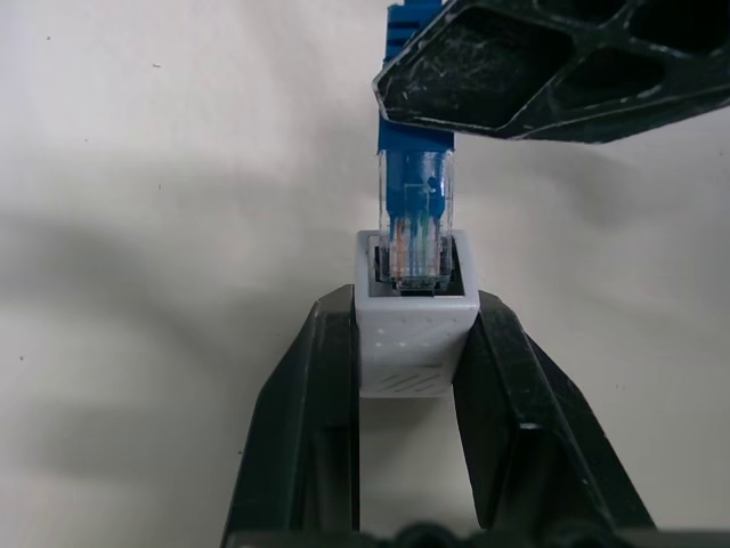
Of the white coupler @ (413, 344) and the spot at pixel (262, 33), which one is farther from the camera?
The spot at pixel (262, 33) is further away.

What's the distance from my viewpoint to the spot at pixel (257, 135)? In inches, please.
The depth is 4.7 in.

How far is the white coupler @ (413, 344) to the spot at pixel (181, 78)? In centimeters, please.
It's about 10.0 cm.

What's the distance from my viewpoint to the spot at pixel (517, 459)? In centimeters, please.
About 6.3 cm.

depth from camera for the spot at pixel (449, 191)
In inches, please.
I'd estimate 2.9 in.

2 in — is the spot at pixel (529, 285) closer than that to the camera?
Nope

